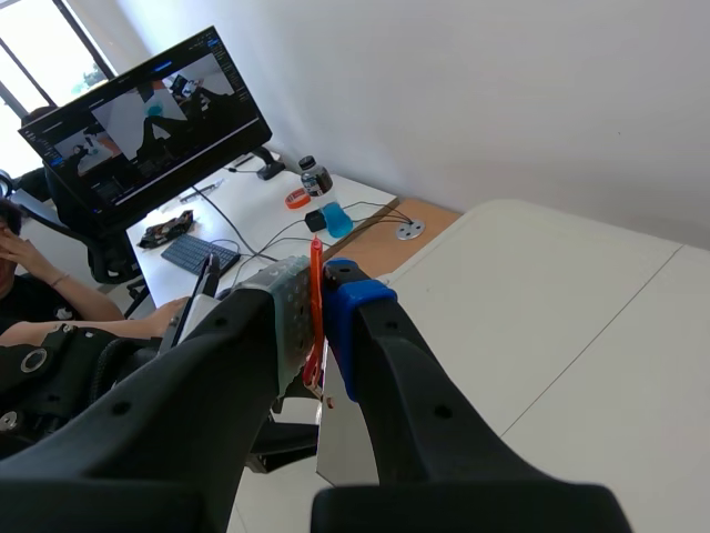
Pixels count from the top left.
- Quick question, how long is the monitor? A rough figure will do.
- Roughly 0.6 m
